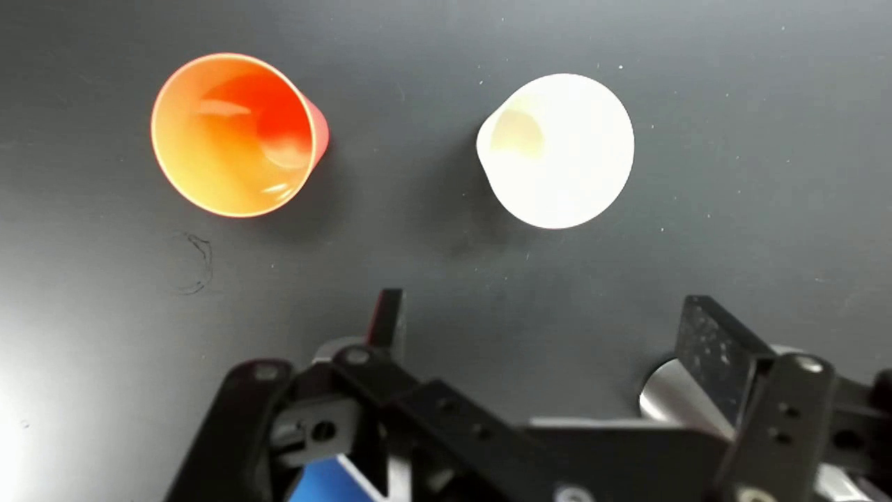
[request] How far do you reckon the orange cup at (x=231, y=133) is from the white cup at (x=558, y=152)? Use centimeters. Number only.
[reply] 26.1
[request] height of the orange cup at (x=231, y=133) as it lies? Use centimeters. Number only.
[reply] 14.6
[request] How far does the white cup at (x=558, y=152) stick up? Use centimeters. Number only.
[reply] 14.7
